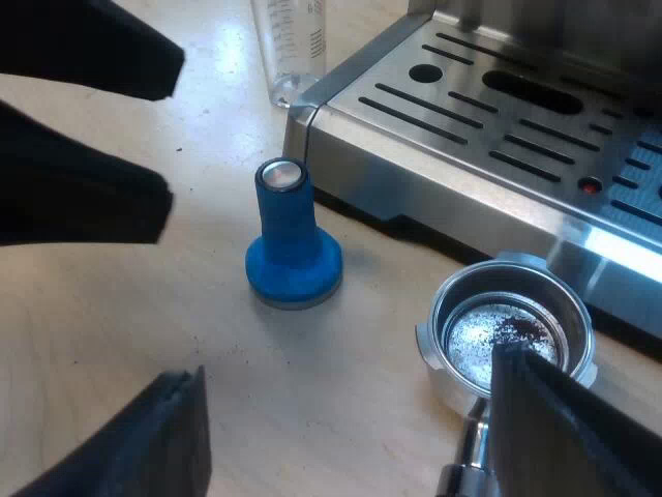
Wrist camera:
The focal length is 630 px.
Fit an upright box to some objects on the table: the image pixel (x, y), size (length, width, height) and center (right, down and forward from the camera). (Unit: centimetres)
blue coffee tamper: [294, 264]; [4.8, 3.5, 6.9]; [-2.0, -0.4, 30.6] cm

